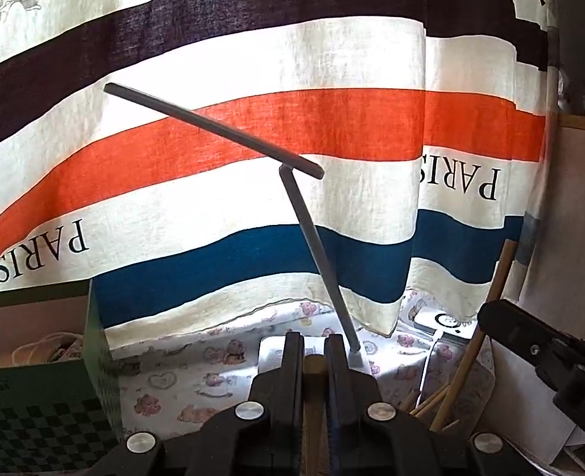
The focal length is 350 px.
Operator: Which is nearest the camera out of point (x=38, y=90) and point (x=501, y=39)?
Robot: point (x=38, y=90)
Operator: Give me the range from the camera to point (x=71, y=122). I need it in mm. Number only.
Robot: 269
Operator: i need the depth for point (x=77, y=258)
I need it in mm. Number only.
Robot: 328
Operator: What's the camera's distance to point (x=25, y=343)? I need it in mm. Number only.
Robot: 294
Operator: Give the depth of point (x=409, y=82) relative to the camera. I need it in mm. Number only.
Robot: 268
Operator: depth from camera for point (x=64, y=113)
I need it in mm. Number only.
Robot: 255
